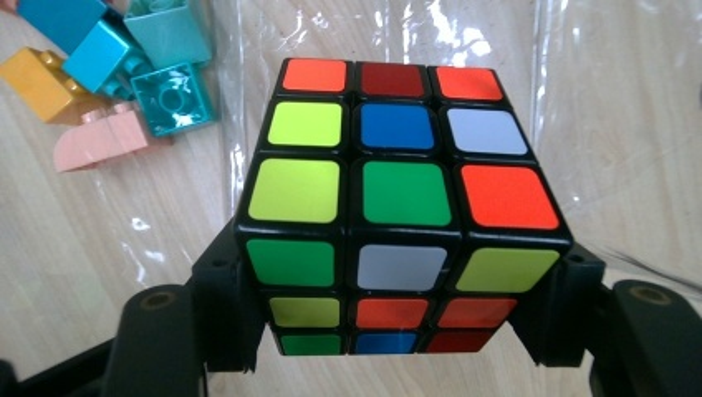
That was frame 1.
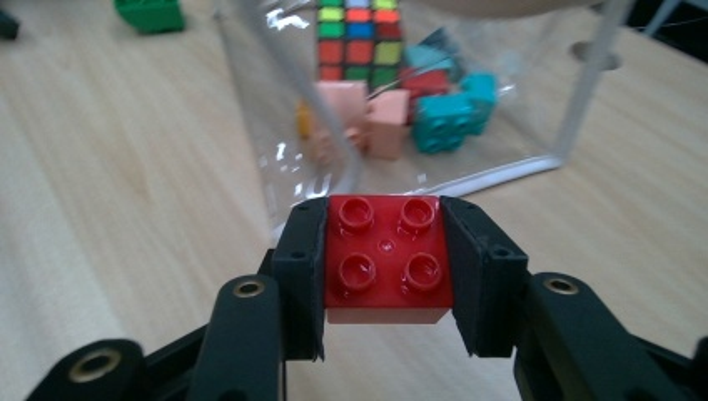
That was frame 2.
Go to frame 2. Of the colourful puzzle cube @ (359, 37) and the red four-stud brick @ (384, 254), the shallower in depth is the red four-stud brick.
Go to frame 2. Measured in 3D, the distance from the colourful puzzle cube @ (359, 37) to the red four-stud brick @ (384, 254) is 17 cm.
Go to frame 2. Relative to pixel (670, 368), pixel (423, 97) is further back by 17 cm.
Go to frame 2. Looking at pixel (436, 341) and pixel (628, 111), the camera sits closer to pixel (436, 341).
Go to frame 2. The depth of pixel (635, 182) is 25 cm.
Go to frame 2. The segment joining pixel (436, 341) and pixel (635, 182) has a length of 19 cm.
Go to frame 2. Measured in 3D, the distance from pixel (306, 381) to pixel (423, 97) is 18 cm.
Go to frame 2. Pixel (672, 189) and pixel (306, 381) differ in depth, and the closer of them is pixel (306, 381).
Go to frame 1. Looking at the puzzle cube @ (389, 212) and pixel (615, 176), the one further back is pixel (615, 176).
